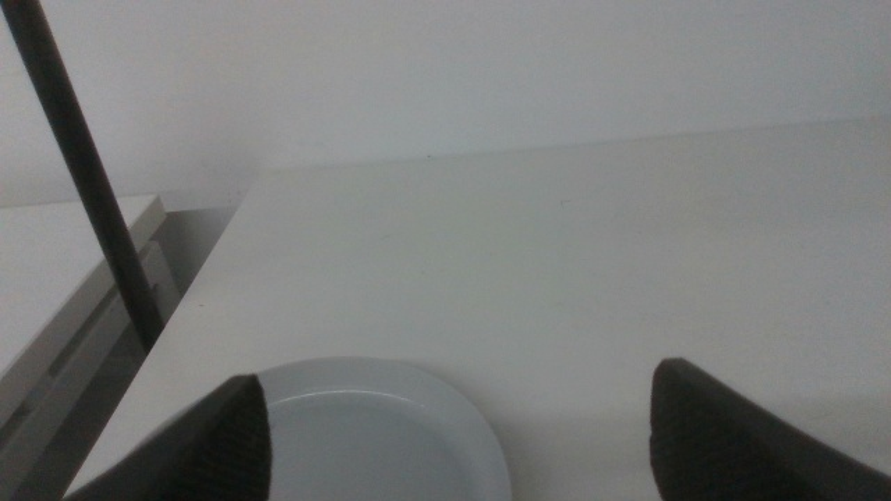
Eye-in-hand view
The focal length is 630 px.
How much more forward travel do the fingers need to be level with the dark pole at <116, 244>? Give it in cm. 28.7 cm
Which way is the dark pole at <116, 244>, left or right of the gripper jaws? left
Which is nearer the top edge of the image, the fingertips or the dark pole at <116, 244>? the dark pole at <116, 244>
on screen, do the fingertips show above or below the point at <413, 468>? above
